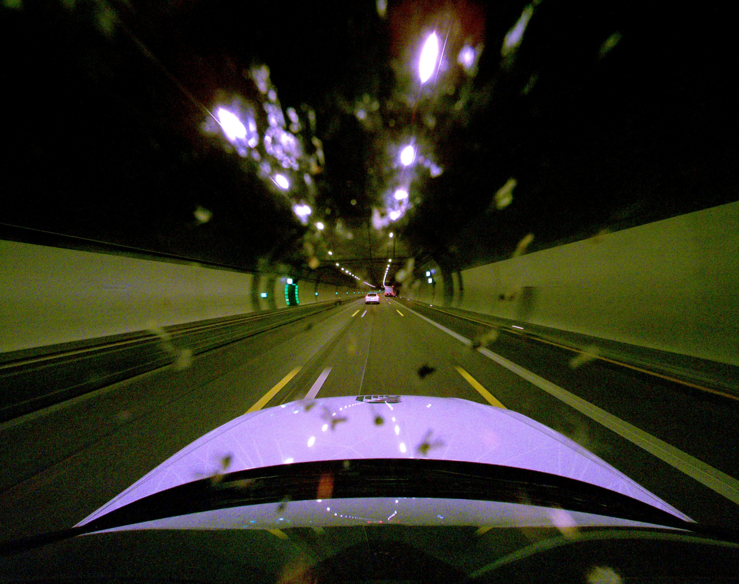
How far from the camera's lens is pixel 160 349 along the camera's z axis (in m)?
5.86

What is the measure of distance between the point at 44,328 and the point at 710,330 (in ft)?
55.1

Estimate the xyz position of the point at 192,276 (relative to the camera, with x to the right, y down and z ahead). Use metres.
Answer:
(-9.83, -0.74, 14.88)

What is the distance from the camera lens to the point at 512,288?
13.8 metres

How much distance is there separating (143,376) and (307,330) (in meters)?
6.48

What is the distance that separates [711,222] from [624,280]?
2.32 meters

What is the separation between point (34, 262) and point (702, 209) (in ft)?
54.9

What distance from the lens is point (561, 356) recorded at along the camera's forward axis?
20.7 feet

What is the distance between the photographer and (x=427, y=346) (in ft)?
25.0

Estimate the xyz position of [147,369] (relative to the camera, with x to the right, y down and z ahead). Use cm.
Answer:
(-451, 155, 549)

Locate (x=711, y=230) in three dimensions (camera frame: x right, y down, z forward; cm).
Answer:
(671, -118, 551)

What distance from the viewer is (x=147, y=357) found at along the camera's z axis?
552 cm

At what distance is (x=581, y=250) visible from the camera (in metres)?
9.00

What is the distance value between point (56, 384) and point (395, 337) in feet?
24.5

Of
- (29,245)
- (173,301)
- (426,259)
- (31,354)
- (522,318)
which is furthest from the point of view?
(426,259)

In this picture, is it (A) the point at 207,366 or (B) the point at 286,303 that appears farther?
(B) the point at 286,303

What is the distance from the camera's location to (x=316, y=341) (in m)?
8.76

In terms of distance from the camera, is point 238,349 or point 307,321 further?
point 307,321

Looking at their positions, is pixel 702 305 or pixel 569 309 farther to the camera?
pixel 569 309

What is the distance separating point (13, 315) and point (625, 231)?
55.0ft

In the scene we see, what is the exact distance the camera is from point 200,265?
15270 millimetres

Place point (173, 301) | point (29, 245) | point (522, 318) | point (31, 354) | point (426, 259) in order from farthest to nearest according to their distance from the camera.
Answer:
point (426, 259), point (173, 301), point (522, 318), point (29, 245), point (31, 354)

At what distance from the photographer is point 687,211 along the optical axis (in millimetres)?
5831
